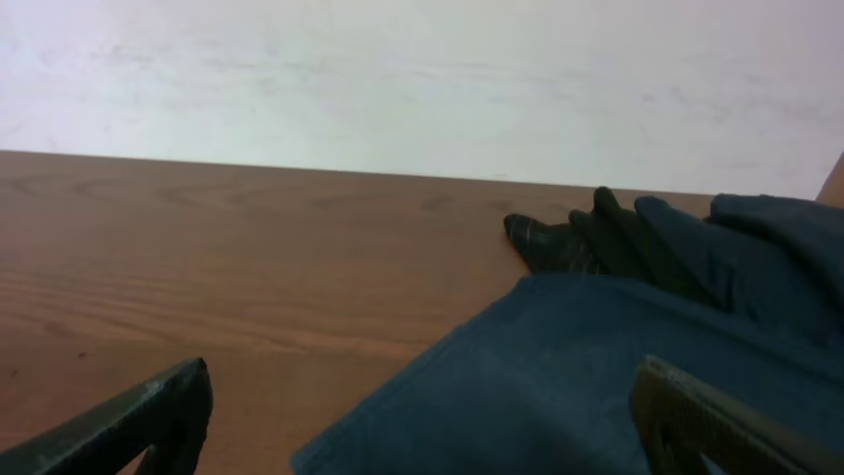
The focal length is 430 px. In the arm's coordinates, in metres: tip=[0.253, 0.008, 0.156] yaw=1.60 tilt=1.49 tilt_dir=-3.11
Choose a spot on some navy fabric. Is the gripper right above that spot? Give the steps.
Navy fabric: pixel (757, 281)
Spot straight below the gripper: below the picture
Error right in the picture ≈ 0.272 m
Error up in the picture ≈ 0.215 m
Picture right, in the arm's axes = (cos(yaw), sin(yaw)) = (cos(1.60), sin(1.60)) = (-0.029, 1.000)
Picture up, in the arm's axes = (-sin(yaw), cos(yaw)) = (-1.000, -0.029)
Move = error right · picture right + error up · picture up = 0.272 · (-0.029, 1.000) + 0.215 · (-1.000, -0.029) = (-0.223, 0.266) m
Goal = tip + move = (0.253, 0.008) + (-0.223, 0.266) = (0.030, 0.274) m
Distance to move = √((-0.223)² + 0.266²) = 0.347 m
Lined up (within 0.02 m)? 0.347 ≥ 0.02, so no
